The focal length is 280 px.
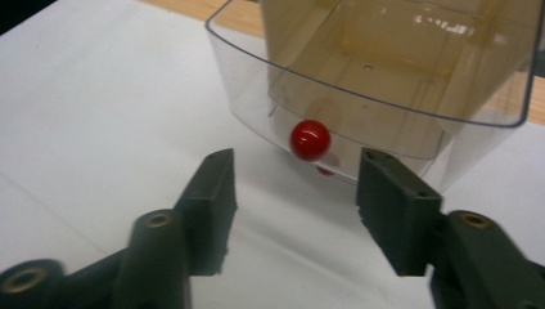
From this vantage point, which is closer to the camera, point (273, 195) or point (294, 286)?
point (294, 286)

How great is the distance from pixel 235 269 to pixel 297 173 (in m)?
0.10

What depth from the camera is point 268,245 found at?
23.0cm

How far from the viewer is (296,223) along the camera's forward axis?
239mm

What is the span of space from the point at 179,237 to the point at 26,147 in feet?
1.13

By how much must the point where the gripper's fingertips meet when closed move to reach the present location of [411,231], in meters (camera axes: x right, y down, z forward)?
(0.027, 0.013, -0.040)

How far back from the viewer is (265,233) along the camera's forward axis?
23.5 centimetres

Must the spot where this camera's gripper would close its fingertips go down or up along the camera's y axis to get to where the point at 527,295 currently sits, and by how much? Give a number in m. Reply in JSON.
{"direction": "down", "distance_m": 0.018}

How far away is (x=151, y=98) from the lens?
32.6 cm

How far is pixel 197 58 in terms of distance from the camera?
0.36 metres

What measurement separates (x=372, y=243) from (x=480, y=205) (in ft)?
0.33

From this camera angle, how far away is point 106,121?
0.31m

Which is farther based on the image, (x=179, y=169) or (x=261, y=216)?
(x=179, y=169)

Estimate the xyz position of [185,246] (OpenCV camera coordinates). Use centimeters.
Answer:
(-2.0, 2.1, 6.5)

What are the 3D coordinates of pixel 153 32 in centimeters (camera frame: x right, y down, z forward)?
(-16.6, -17.0, 39.1)

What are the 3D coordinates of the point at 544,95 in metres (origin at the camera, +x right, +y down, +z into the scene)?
(0.295, -0.063, 0.301)

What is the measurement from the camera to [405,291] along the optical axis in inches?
8.12

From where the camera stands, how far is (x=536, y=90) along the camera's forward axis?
30.8cm

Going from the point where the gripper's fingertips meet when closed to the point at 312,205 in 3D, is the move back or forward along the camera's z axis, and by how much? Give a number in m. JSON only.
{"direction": "forward", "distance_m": 0.133}

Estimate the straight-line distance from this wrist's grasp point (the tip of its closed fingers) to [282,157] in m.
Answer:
0.16

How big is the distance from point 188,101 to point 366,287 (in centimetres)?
25.8

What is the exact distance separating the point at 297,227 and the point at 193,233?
0.577ft

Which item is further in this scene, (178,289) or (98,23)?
(98,23)

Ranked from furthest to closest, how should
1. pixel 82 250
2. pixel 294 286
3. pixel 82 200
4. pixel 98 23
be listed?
pixel 98 23
pixel 82 200
pixel 82 250
pixel 294 286

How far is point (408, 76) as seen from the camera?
29.2 cm

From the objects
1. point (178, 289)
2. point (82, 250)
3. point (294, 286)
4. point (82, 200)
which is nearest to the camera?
point (178, 289)

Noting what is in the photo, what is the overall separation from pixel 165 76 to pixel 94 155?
0.404ft
